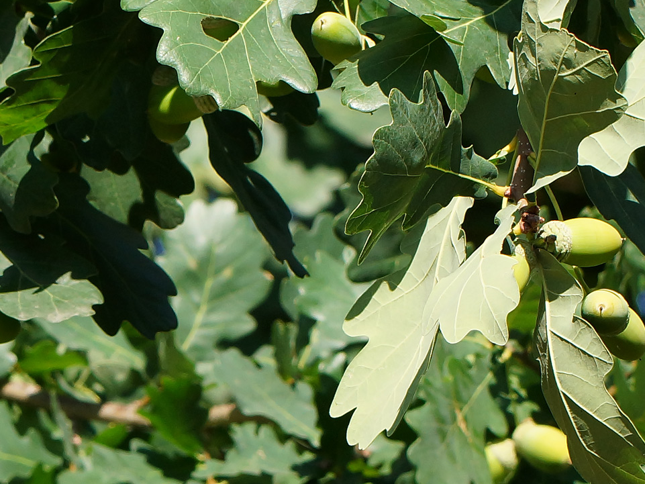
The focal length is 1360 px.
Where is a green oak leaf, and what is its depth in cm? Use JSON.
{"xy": [589, 397], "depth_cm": 41.8}
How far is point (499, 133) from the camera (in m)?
0.525
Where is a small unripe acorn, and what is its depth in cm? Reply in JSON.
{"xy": [580, 240], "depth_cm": 44.1}
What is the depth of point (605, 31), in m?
0.512
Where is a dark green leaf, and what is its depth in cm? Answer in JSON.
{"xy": [413, 167], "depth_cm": 43.8}
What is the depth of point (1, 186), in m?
0.556
